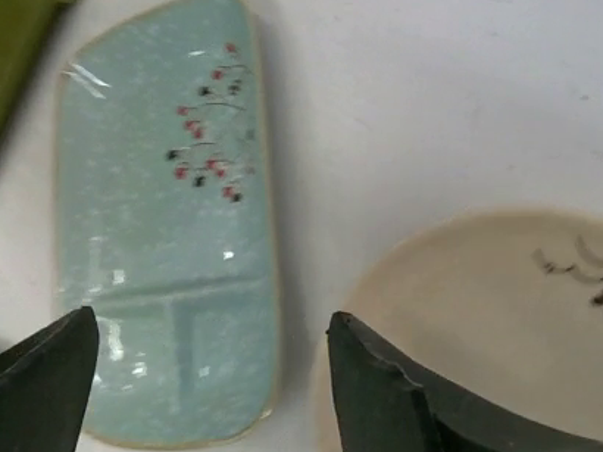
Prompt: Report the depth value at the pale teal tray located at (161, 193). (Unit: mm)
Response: about 305 millimetres

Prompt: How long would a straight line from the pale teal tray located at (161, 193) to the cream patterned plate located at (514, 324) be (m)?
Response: about 0.180 metres

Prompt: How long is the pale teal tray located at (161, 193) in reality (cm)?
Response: about 22.1 centimetres

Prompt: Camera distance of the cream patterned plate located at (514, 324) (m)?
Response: about 0.213 metres

